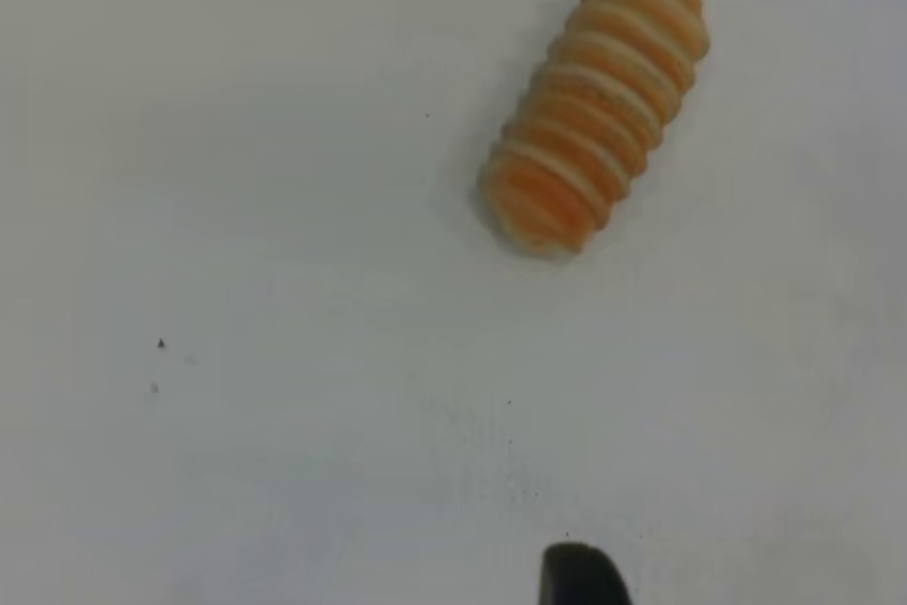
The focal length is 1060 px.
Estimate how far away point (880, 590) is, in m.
0.46
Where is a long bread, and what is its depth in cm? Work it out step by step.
Location: (595, 108)
Opposite edges: (533, 74), (657, 147)
Span in the image = sqrt((657 - 533)^2 + (147 - 74)^2) = 144 px
True span ≈ 6.5 cm
Depth = focal length * true span / span in the image = 1060 * 6.5 / 144 = 47.8 cm
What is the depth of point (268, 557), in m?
0.45
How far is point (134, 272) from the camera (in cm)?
47.6
